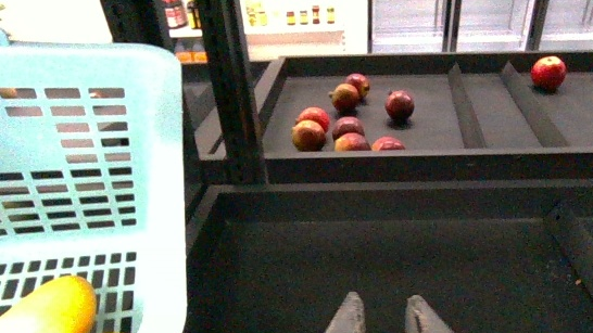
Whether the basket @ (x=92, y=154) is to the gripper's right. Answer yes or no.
no
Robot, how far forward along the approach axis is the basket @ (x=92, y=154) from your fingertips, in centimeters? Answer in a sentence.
Projected onto the approach axis, the distance from the fingertips to the basket @ (x=92, y=154) comes to 26.1 centimeters.
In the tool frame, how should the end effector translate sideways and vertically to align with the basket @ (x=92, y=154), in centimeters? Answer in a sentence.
To line the gripper up with the basket @ (x=92, y=154) in its own frame, it should move 22.3 centimeters to the left and 6.8 centimeters down.
